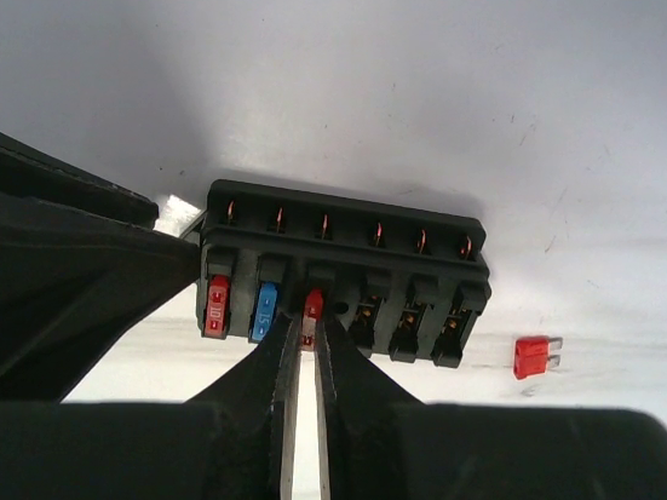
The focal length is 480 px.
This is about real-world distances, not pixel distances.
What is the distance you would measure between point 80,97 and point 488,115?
4.56 inches

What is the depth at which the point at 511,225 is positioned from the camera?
161mm

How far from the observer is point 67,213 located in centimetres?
9.9

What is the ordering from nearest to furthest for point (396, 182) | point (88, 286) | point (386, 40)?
point (88, 286) → point (386, 40) → point (396, 182)

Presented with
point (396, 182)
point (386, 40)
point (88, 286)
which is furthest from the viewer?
point (396, 182)

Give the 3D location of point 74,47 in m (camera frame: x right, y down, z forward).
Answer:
(-0.069, -0.053, 0.124)

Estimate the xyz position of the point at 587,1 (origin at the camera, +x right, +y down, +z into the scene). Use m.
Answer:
(0.065, -0.064, 0.125)

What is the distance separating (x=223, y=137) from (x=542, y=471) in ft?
0.41

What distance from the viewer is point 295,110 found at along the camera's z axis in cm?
13.6

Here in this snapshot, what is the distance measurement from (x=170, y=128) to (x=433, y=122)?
7.6 centimetres

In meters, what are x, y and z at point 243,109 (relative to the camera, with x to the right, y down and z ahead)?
(-0.025, -0.040, 0.135)

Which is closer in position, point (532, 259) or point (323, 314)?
point (323, 314)

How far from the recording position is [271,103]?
0.440ft

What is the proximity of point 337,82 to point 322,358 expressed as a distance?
2.94 inches

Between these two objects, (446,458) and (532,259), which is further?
(532,259)

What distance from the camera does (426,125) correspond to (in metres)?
0.14

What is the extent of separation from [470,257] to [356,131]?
52 millimetres

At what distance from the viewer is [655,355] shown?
0.20 meters

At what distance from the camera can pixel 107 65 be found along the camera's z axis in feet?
0.41

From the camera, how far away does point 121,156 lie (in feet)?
0.46

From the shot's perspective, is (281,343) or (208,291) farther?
(208,291)

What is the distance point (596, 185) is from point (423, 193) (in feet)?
0.18

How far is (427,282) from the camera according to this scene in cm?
13.9
